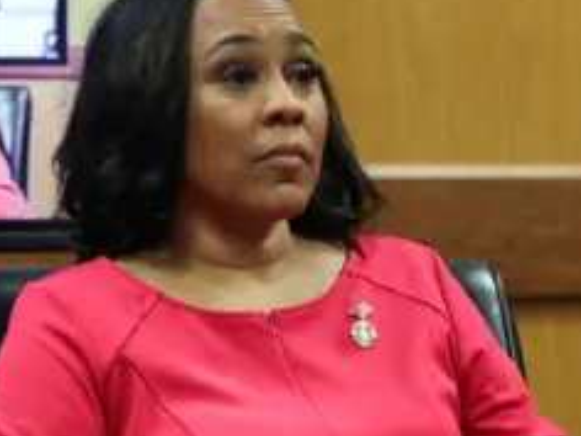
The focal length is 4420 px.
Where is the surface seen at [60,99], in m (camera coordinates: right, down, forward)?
(-0.28, -0.14, 5.38)

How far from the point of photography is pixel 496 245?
657 cm

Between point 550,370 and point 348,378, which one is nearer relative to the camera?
point 348,378

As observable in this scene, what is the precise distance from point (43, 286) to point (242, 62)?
322 mm

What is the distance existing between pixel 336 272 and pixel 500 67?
2381 mm

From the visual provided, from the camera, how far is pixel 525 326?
6585 mm

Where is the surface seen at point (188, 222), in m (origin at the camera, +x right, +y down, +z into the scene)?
(-0.10, 0.00, 4.25)

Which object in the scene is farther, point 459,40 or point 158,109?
point 459,40

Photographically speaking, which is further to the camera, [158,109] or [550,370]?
[550,370]

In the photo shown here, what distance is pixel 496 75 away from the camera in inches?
261

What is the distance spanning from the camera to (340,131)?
4447mm

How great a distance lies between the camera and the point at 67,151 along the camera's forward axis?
440 centimetres

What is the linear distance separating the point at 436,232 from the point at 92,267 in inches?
96.0

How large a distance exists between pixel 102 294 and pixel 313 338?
0.66 ft

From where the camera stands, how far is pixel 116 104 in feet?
14.0

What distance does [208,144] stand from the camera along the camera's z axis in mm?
4193

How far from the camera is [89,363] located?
12.9 feet

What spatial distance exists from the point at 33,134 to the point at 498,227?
136cm

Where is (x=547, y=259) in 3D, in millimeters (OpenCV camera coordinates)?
(384, 63, 6601)

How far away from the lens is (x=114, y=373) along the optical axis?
12.9ft

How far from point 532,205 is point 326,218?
227 cm
